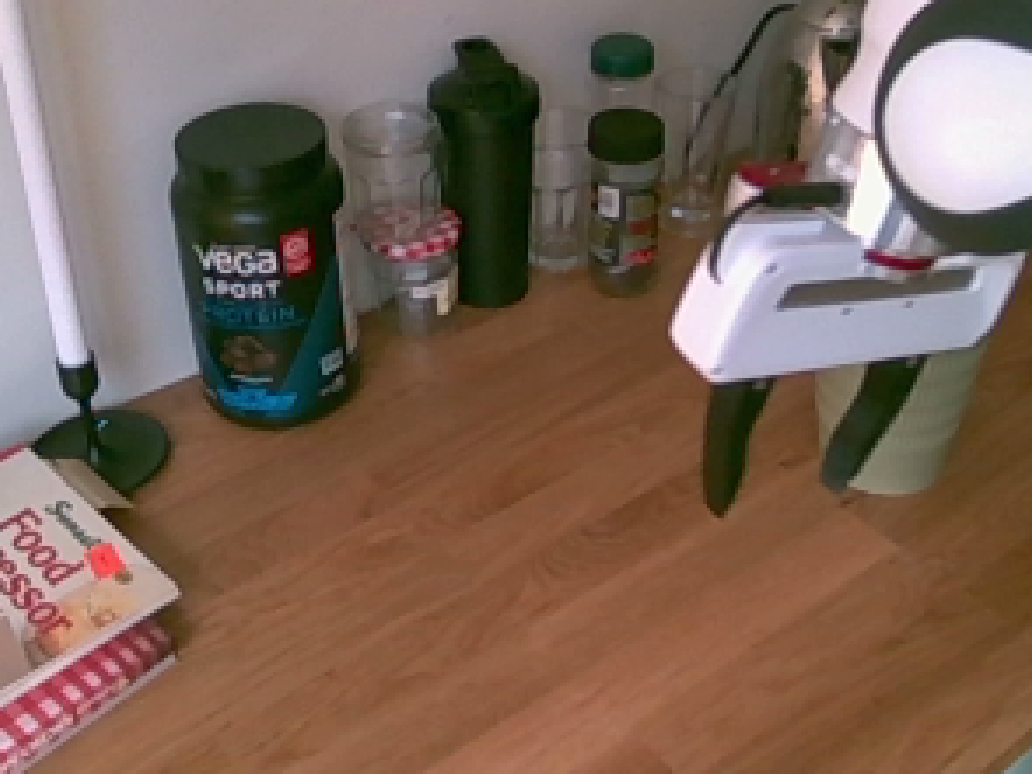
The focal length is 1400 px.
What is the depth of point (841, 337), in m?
0.69
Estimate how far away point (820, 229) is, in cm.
65.6
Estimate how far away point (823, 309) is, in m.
0.67
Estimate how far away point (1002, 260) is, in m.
0.71
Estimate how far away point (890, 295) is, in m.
0.69
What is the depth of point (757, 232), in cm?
64.0
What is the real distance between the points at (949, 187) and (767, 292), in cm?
14.6
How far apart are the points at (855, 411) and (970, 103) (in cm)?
30.3
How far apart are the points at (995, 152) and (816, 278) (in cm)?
17.4
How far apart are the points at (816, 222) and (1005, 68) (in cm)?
17.7
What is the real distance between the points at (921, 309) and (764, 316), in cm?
10.8
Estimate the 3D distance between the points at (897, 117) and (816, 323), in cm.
17.5
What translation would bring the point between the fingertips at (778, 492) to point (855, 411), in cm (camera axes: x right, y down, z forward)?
4.3, -4.3, 0.3
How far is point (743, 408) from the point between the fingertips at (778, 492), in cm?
9.3
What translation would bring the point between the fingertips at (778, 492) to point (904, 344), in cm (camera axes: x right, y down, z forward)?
5.5, -8.3, -4.5
